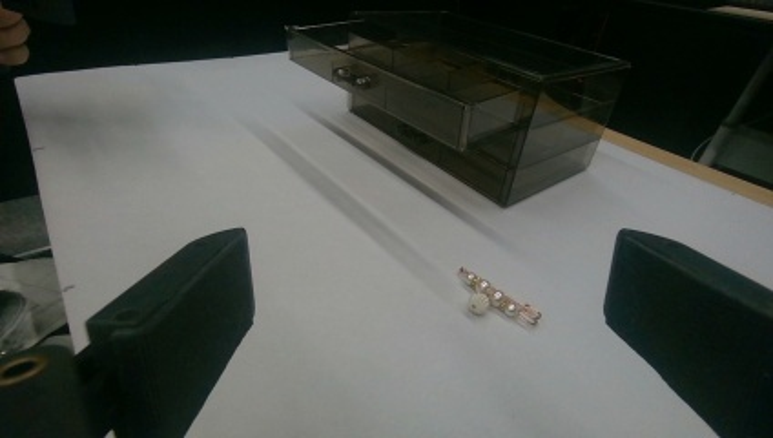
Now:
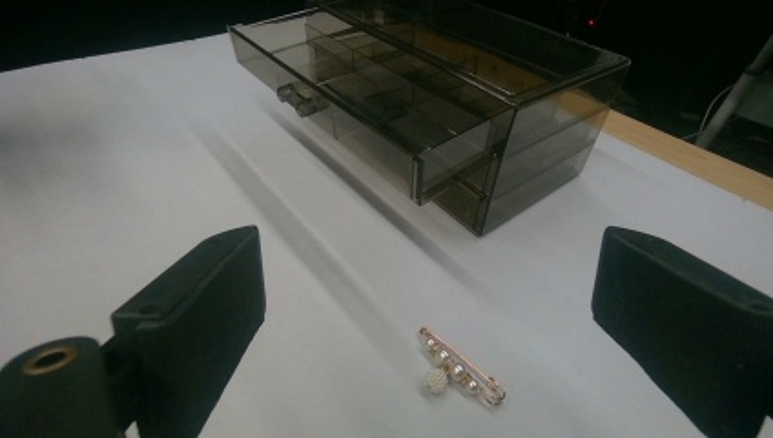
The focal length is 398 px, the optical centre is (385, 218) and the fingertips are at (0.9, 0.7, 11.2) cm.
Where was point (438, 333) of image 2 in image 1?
[476, 272]
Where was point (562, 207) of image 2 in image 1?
[575, 192]
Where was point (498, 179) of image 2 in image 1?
[524, 150]
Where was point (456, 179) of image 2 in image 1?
[485, 152]
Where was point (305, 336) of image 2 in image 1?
[356, 271]
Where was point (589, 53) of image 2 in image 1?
[594, 60]
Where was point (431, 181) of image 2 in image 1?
[473, 137]
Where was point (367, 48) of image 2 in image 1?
[403, 53]
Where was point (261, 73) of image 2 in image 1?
[314, 66]
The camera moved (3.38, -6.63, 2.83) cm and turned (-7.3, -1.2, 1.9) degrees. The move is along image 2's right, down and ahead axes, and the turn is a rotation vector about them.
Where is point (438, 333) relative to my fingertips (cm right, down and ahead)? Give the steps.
Same point in image 1: (476, 272)
Lens distortion: small
Without the rotation = (476, 272) rotated by (7.3, 1.2, -1.9) degrees = (485, 218)
Disparity in y = 218 - 333 = -115 px
Pixels from centre = 218 - 218 = 0 px
Depth = (focal length * move down - pixels from centre * move ahead) / disparity = (398 * (-6.63) - 0 * 2.83) / (-115) = (-2638.74 - 0) / (-115) = -2638.74 / (-115) = 22.9 cm
Right of the camera = (x - centre x) * depth / focal length = (438 - 385) * 22.9 / 398 = 3.0 cm
Down from the camera = (y - centre y) * depth / focal length = (333 - 218) * 22.9 / 398 = 6.6 cm
Offset = (right, down, depth) - fingertips = (3.0, 6.6, 22.9) - (0.9, 0.7, 11.2) = (2.1, 5.9, 11.7) cm
Between the fingers? no
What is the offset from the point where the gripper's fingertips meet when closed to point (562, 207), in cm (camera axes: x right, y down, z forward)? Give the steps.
Same point in image 1: (575, 192)
Lens distortion: small
Without the rotation = (575, 192) rotated by (7.3, 1.2, -1.9) degrees = (587, 133)
Disparity in y = 133 - 207 = -74 px
Pixels from centre = 133 - 218 = -85 px
Depth = (focal length * move down - pixels from centre * move ahead) / disparity = (398 * (-6.63) - (-85) * 2.83) / (-74) = (-2638.74 - (-240.55)) / (-74) = -2398.19 / (-74) = 32.4 cm
Right of the camera = (x - centre x) * depth / focal length = (562 - 385) * 32.4 / 398 = 14.4 cm
Down from the camera = (y - centre y) * depth / focal length = (207 - 218) * 32.4 / 398 = -0.9 cm
Offset = (right, down, depth) - fingertips = (14.4, -0.9, 32.4) - (0.9, 0.7, 11.2) = (13.5, -1.6, 21.2) cm
Between the fingers? no
